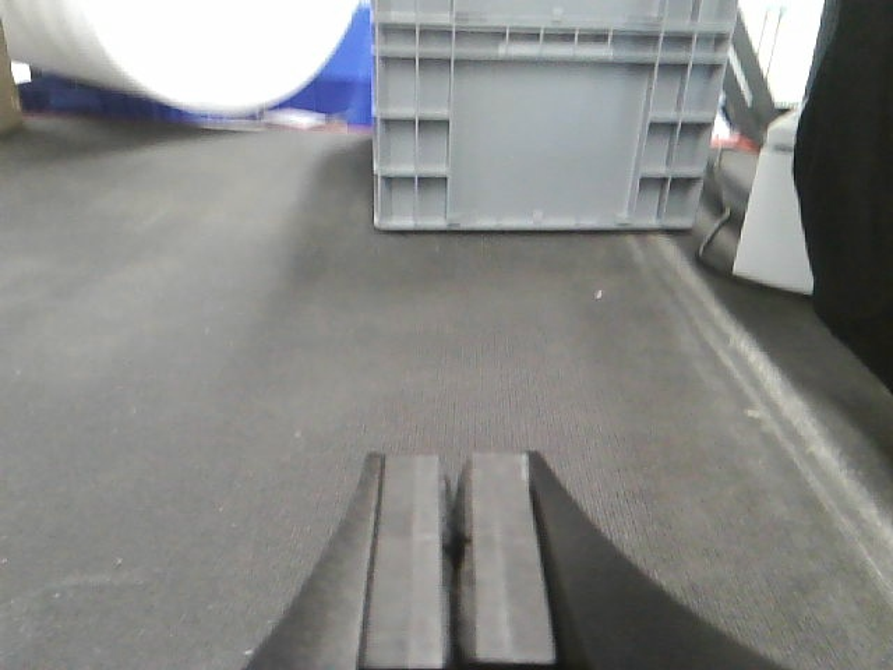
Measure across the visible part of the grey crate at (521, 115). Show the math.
True size ≈ 37.4 cm
Edges: (376, 115), (713, 115)
Apparent size = 713 - 376 = 337 px
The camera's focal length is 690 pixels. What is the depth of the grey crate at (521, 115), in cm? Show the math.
Distance = focal length · true size / apparent size = 690 · 37.4 / 337 = 76.6 cm
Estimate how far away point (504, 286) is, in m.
0.682
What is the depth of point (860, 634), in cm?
31.9
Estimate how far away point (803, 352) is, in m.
0.570
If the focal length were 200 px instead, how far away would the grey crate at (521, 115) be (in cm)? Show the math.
Distance = focal length · true size / apparent size = 200 · 37.4 / 337 = 22.2 cm
